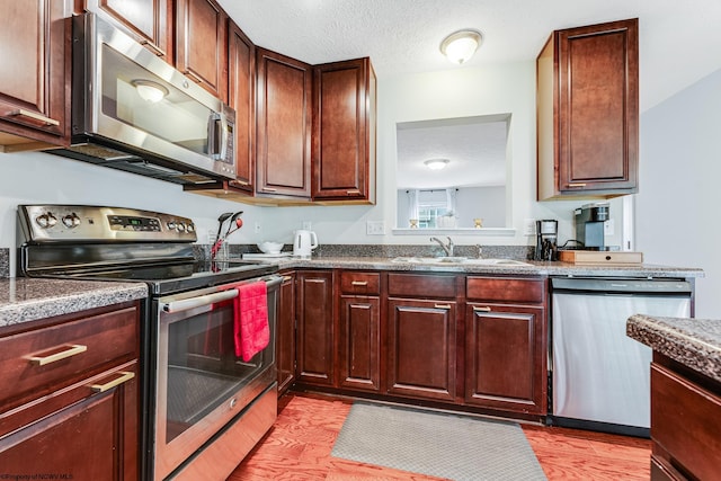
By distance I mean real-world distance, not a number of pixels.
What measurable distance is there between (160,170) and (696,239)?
384 cm

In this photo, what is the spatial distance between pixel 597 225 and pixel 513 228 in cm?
50

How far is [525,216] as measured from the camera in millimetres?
2312

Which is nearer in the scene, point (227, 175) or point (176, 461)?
point (176, 461)

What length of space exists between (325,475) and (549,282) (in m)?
1.49

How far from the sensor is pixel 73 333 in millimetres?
766

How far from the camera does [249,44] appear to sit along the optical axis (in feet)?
6.73

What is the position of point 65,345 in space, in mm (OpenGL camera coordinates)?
(-707, -252, -747)

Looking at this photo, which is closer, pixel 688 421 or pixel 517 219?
pixel 688 421

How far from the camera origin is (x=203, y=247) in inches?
79.5

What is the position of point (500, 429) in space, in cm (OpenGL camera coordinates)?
(77, -104, -171)

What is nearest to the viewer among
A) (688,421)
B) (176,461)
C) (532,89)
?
(688,421)

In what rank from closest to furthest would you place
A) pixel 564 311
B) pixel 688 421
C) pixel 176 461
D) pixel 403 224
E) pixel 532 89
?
pixel 688 421 → pixel 176 461 → pixel 564 311 → pixel 532 89 → pixel 403 224

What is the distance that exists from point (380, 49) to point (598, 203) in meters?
1.85

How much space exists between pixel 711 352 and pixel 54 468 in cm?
126

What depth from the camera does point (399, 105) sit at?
253 cm

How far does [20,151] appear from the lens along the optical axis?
1.12m

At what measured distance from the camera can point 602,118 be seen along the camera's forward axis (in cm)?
193

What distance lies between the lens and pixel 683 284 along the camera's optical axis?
157 centimetres

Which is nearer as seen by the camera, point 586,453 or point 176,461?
point 176,461

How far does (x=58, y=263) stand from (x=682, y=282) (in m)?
2.81

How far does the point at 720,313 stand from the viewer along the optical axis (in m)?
2.32

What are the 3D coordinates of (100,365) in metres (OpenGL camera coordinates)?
(-0.69, -0.33, -0.83)
